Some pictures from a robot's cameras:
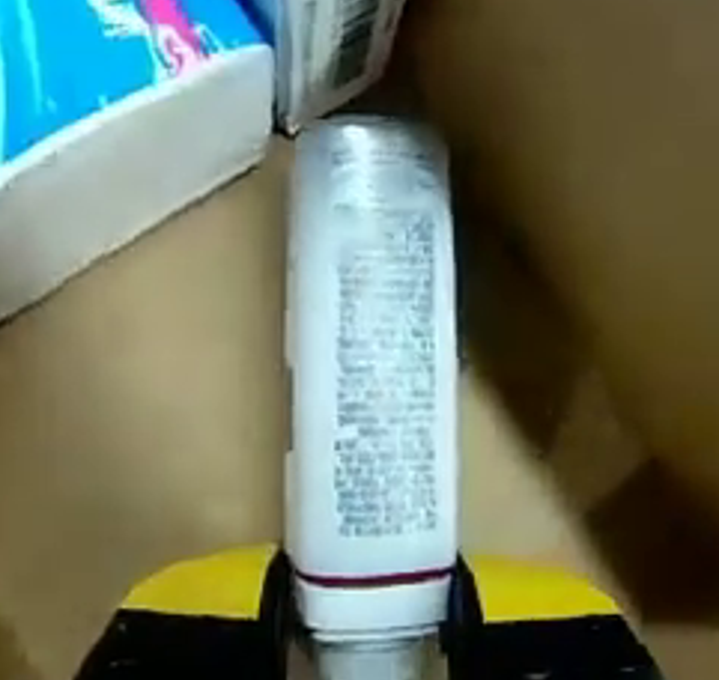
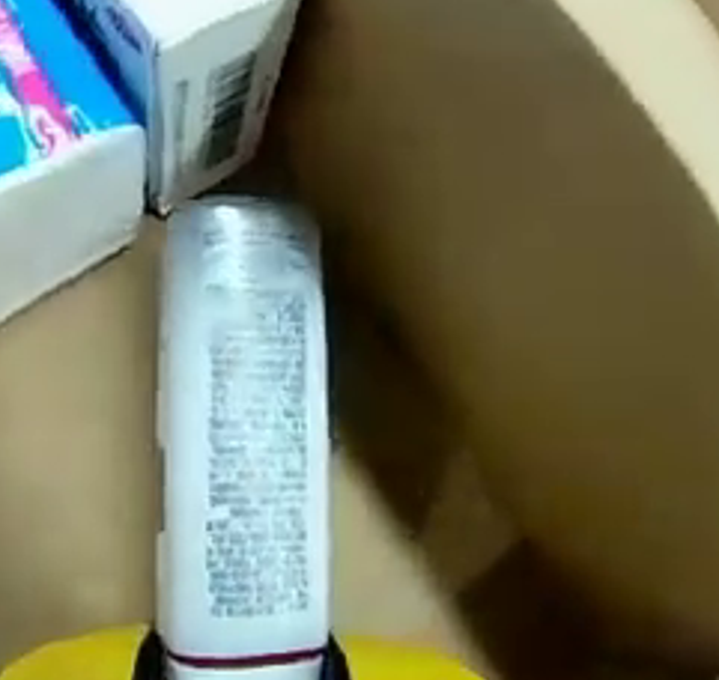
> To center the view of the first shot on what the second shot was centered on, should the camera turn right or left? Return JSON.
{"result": "right"}
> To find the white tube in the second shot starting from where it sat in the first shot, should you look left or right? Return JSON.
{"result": "left"}
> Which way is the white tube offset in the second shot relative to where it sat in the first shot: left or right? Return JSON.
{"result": "left"}
